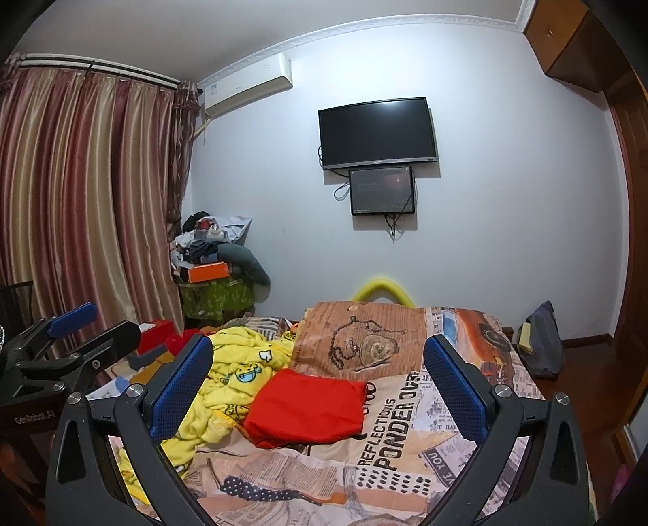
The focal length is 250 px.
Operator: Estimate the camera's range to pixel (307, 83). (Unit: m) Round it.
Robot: 1.43
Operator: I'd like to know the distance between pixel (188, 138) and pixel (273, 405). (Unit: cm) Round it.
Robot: 221
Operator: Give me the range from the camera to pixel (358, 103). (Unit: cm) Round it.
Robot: 129
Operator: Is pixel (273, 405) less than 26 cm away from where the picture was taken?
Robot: No.
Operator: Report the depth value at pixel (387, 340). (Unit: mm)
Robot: 745
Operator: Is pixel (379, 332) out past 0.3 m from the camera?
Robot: Yes.
